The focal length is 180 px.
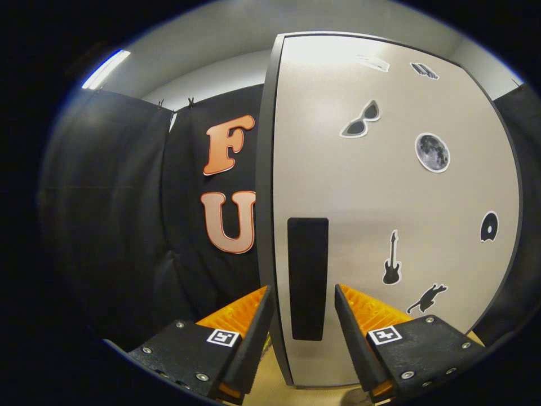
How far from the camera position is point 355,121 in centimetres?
14.1

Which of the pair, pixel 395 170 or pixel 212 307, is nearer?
pixel 395 170

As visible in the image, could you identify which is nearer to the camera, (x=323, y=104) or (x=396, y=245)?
(x=396, y=245)

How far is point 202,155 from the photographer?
33.65 inches

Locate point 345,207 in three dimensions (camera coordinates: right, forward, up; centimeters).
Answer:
(6.2, 14.4, -0.4)

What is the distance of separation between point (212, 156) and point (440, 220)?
0.875 m

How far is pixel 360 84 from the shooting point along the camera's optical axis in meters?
0.139

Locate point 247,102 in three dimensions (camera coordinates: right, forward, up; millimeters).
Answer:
(-141, 816, 590)

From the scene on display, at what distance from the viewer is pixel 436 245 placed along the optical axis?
11.5 centimetres

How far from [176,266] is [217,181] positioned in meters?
0.535

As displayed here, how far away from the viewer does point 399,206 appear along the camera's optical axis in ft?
0.424

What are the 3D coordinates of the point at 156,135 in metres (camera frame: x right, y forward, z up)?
(-0.716, 0.893, 0.470)

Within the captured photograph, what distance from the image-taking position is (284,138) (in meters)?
0.163

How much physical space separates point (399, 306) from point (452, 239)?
96mm

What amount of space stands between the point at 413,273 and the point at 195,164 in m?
0.949

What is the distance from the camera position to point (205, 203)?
31.94 inches

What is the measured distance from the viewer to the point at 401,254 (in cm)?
12.7

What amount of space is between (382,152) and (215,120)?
3.117ft

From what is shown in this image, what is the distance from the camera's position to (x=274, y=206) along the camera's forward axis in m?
0.164

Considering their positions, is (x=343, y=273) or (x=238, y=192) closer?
(x=343, y=273)

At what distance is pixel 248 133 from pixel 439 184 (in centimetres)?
77.5
